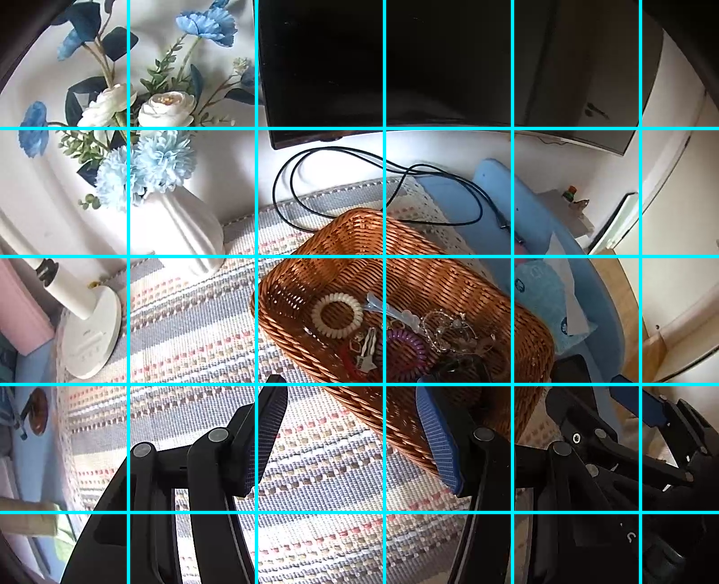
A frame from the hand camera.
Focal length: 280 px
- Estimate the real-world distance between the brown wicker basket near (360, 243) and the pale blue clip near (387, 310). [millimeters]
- 103 millimeters
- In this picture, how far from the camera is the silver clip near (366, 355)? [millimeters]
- 279 millimeters
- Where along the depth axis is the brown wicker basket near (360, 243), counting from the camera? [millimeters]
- 345 millimeters
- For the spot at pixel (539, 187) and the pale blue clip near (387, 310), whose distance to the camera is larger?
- the spot at pixel (539, 187)
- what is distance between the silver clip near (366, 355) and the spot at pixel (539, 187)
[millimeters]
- 761 millimeters
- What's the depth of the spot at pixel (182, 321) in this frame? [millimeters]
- 316 millimeters
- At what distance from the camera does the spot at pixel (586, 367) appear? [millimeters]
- 286 millimeters
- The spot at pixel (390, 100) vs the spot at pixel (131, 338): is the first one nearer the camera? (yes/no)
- yes
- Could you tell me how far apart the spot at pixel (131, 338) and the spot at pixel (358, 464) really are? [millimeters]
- 346 millimeters
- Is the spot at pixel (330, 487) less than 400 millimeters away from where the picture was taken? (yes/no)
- yes
